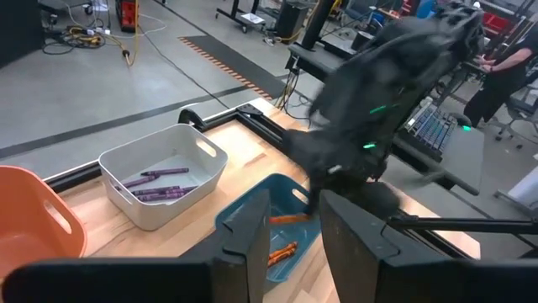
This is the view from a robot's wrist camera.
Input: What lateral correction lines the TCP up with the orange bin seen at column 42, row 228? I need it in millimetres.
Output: Taken left-right from the claw, the orange bin seen at column 42, row 228 is located 325 millimetres left.
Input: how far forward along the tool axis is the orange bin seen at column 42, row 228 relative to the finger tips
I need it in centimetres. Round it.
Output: The orange bin seen at column 42, row 228 lies ahead of the gripper tips, along the gripper axis, by 21 centimetres.
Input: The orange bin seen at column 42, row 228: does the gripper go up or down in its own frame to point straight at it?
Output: In the gripper's frame, pointing straight at the orange bin seen at column 42, row 228 requires the gripper to move down.
